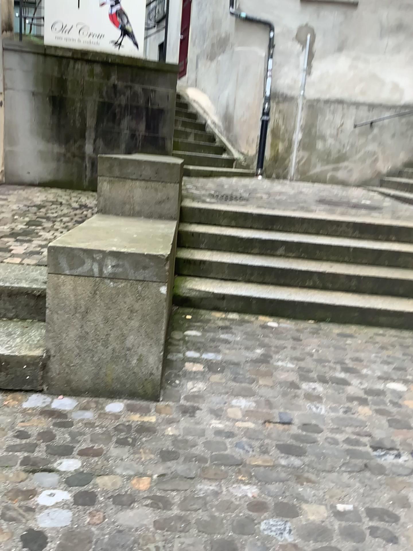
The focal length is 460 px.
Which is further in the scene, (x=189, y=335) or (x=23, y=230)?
(x=23, y=230)

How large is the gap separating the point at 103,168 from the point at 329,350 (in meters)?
1.73

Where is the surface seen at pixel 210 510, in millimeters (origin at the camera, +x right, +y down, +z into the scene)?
(16, 740, 1408)

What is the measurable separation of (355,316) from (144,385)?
1767mm

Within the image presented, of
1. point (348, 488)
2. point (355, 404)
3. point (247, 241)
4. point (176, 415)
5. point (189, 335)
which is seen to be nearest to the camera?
point (348, 488)

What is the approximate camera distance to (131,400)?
196 centimetres

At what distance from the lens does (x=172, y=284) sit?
10.8 feet

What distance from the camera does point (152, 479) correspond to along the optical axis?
152 centimetres

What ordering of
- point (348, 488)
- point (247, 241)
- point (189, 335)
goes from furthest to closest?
point (247, 241), point (189, 335), point (348, 488)

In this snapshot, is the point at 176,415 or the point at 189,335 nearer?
the point at 176,415

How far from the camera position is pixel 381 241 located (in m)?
3.81

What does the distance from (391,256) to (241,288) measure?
50.8 inches

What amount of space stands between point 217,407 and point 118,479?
1.95 feet

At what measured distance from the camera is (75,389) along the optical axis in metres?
1.99

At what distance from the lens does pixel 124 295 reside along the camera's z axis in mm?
1903

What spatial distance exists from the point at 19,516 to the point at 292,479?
34.4 inches

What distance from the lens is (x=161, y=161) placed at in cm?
279

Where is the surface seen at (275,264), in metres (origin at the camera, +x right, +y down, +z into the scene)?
(0.53, -0.04, 3.50)

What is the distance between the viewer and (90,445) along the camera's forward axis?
1654 mm

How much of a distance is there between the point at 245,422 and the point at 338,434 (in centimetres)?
38

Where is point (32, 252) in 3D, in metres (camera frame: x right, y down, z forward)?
(-1.05, -0.11, 2.76)

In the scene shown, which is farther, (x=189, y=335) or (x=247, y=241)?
(x=247, y=241)

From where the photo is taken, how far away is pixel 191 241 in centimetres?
366
